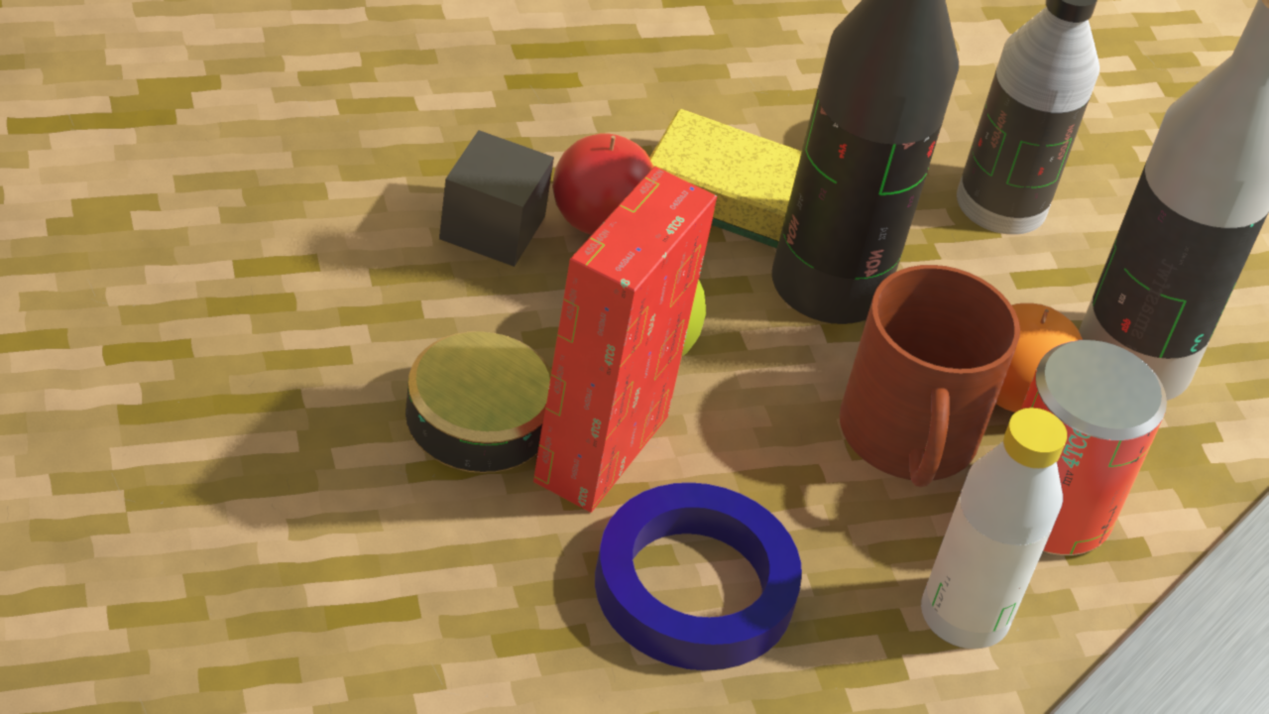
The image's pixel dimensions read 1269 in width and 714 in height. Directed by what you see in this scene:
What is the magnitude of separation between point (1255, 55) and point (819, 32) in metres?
0.434

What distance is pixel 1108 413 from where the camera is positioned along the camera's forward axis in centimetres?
127.1

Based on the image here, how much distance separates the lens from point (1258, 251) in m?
1.549

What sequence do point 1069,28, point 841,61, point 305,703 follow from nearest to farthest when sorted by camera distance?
point 305,703 → point 841,61 → point 1069,28

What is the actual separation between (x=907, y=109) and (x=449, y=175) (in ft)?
0.936

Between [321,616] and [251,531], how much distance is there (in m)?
0.069

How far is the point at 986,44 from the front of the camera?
5.455 ft

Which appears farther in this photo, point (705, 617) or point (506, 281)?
point (506, 281)

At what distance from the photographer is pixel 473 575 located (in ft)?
4.178

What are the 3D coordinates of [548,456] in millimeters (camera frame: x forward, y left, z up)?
(1303, 48, -56)

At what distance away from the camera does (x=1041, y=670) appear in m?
1.283

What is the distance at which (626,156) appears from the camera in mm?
1437

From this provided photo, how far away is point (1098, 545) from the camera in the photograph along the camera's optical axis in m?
1.345

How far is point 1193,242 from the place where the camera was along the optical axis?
1339 millimetres

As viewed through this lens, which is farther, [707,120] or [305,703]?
[707,120]

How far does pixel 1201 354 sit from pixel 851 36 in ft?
1.008

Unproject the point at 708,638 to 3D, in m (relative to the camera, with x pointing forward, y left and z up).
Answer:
(1.236, -0.039, -0.149)
